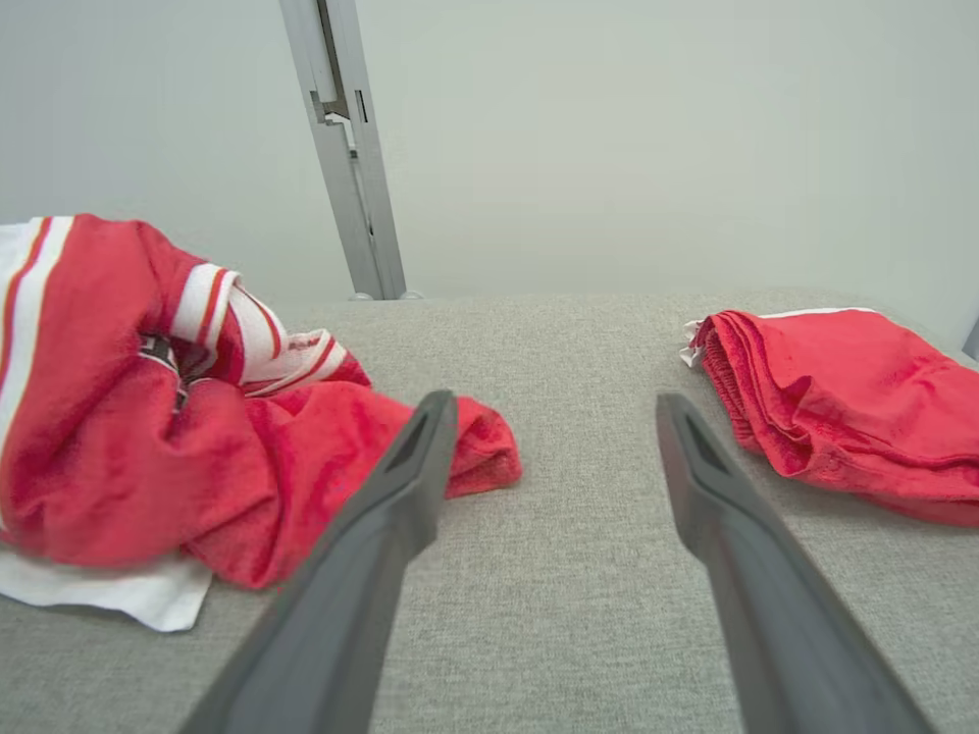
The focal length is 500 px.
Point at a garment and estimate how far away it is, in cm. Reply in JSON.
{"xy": [133, 434], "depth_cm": 18.1}
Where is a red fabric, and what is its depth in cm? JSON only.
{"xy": [871, 419], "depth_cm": 21.3}
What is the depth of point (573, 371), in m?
0.320
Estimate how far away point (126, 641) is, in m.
0.181
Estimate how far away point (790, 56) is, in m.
0.588
